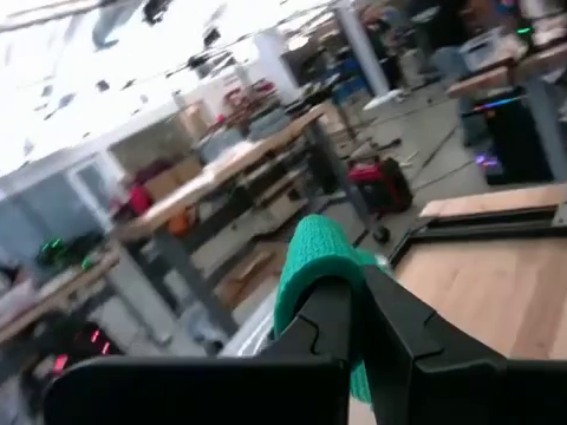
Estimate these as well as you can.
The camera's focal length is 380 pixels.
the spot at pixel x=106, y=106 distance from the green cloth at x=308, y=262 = 422 cm
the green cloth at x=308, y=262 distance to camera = 9 cm
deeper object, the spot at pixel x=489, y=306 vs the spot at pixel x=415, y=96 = the spot at pixel x=415, y=96
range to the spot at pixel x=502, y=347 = 48 cm
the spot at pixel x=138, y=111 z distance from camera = 392 cm
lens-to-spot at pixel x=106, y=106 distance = 383 cm
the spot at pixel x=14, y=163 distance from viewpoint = 360 cm
